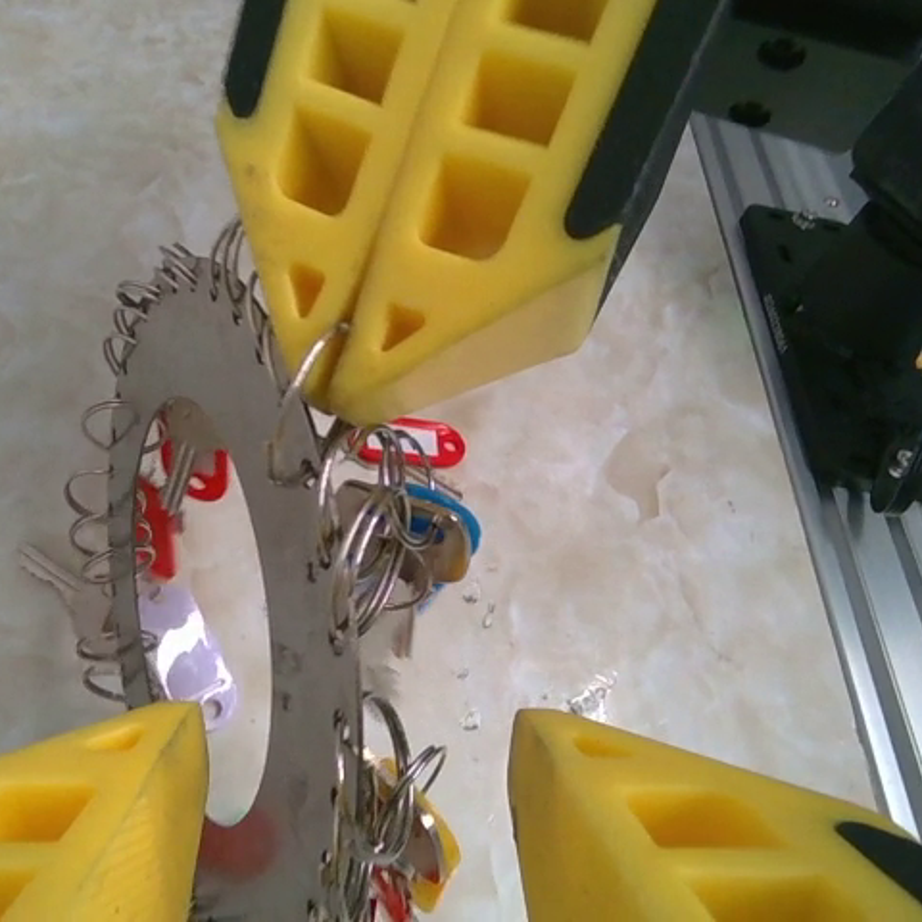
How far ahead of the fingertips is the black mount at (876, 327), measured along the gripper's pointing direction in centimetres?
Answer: about 27.8 cm
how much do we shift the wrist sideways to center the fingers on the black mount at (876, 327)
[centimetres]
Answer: 24.4 cm right
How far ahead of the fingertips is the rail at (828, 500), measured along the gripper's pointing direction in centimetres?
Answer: about 22.4 cm
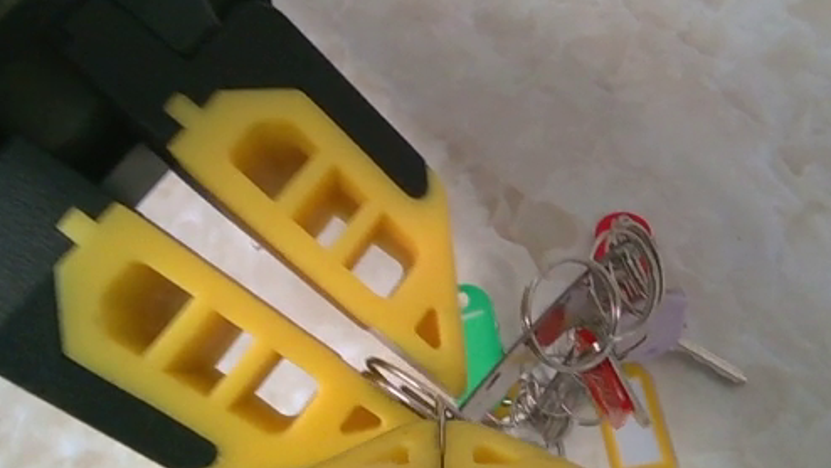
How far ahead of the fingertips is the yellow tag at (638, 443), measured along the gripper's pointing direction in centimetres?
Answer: about 10.7 cm
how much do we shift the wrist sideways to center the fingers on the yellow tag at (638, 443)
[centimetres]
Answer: 7.1 cm right
